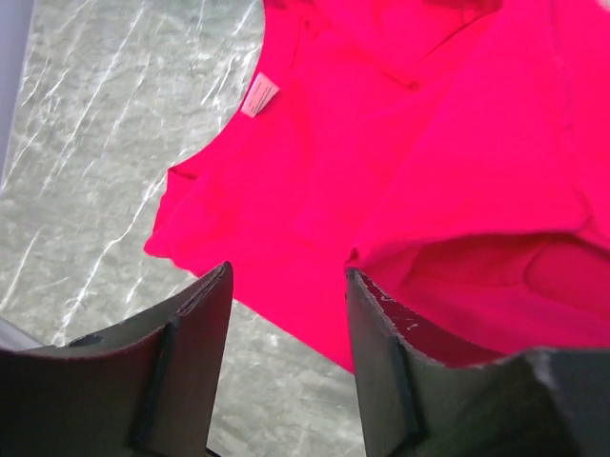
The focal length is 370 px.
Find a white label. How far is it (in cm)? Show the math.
Position in the image: (263, 89)
Edges: (242, 111), (270, 80)
Size in the image = √((270 − 242)² + (111 − 80)²) = 42 px
Real size ≈ 2.7 cm
Distance = focal length × real size / size in the image = 370 × 2.7 / 42 = 23.8 cm
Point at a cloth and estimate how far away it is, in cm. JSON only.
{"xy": [426, 152], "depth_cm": 19.8}
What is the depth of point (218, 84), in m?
0.276
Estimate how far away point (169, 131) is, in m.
0.293
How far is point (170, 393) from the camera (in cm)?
8.4
